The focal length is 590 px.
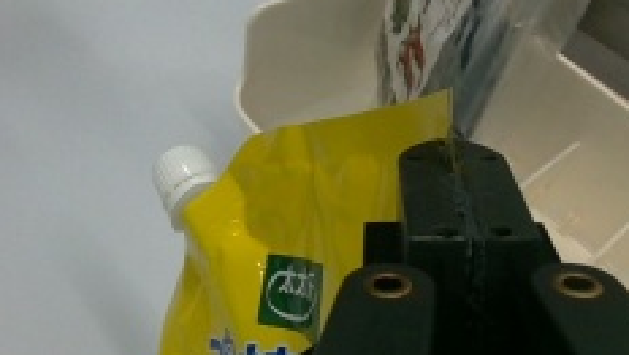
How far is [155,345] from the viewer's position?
276mm

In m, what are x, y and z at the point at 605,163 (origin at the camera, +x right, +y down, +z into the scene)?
(0.154, -0.007, 0.293)

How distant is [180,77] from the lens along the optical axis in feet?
1.268

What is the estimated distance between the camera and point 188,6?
43.5 centimetres

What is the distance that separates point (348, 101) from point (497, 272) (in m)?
0.307

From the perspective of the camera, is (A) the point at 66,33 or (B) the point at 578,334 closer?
(B) the point at 578,334

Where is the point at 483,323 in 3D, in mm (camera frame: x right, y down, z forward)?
(24, 20, 80)

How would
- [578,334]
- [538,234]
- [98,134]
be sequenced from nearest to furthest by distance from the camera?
[578,334], [538,234], [98,134]

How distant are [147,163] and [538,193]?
8.78 inches

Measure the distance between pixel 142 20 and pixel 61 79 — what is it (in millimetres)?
74

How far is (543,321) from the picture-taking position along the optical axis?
0.065 metres

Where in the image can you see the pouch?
(288, 234)

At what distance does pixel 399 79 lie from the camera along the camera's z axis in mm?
266

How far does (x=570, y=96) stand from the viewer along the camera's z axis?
296 millimetres

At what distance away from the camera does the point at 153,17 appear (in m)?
0.423

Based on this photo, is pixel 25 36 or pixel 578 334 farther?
pixel 25 36

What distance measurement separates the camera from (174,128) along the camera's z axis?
35.8cm

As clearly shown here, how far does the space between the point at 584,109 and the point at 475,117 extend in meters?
0.130
